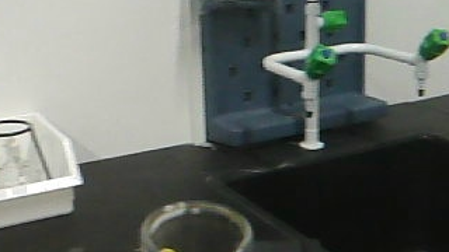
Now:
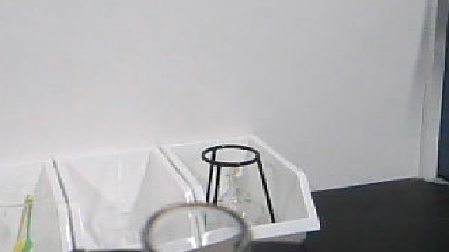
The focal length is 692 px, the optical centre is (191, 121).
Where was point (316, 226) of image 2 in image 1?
[80, 181]
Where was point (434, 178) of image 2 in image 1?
[202, 142]
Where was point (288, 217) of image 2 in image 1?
[58, 176]
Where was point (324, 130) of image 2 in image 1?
[102, 106]
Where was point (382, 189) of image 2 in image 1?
[156, 154]
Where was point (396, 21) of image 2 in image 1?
[156, 10]
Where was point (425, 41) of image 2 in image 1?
[184, 26]
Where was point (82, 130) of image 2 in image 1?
out of view
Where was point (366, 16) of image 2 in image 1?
[129, 6]
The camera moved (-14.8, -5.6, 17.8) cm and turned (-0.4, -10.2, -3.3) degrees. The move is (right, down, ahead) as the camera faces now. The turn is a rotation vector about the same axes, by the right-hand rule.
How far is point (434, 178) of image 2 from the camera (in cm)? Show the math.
Same point in image 1: (202, 142)
Lens distortion: small
Without the rotation = (202, 142) rotated by (0.4, 10.2, 3.3) degrees = (326, 142)
Parallax in x = 326 - 434 = -108 px
Pixels from centre = 326 - 191 = 135 px
Depth = (focal length × move right - pixels from centre × move ahead) / parallax = (692 × (-14.8) - 135 × 17.8) / (-108) = (-10241.6 - 2403) / (-108) = -12644.6 / (-108) = 117.1 cm
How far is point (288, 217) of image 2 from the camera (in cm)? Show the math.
Same point in image 1: (58, 176)
Lens distortion: small
Without the rotation = (58, 176) rotated by (0.4, 10.2, 3.3) degrees = (180, 166)
Parallax in x = 180 - 288 = -108 px
Pixels from centre = 180 - 191 = -11 px
Depth = (focal length × move right - pixels from centre × move ahead) / parallax = (692 × (-14.8) - (-11) × 17.8) / (-108) = (-10241.6 - (-195.8)) / (-108) = -10045.8 / (-108) = 93.0 cm
